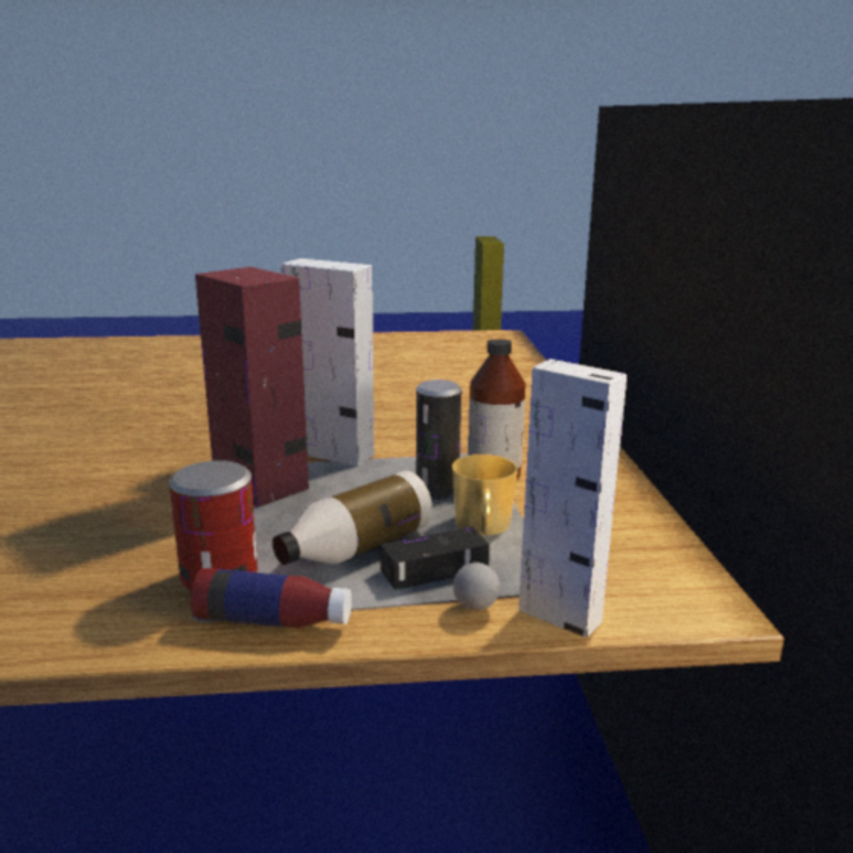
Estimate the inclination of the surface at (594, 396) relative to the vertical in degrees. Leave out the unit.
0

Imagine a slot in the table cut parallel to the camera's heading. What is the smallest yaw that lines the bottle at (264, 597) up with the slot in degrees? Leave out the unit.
82

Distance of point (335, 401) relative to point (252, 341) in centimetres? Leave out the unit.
18.5

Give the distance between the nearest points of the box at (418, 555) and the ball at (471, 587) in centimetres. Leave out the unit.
3.2

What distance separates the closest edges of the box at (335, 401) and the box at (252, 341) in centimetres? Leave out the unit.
5.4

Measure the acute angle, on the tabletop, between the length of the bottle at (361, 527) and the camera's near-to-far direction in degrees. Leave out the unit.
47

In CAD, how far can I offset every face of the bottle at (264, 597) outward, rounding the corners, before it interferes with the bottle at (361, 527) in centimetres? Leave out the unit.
3.7

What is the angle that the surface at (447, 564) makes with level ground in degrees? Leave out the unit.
90

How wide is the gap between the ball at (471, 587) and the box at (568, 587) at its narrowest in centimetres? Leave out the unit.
1.8

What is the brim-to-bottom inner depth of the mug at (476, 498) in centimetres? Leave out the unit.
6.2

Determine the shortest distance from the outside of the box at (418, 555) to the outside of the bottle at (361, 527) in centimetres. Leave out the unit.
1.7

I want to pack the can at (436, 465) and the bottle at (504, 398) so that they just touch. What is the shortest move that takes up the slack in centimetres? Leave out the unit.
3.2

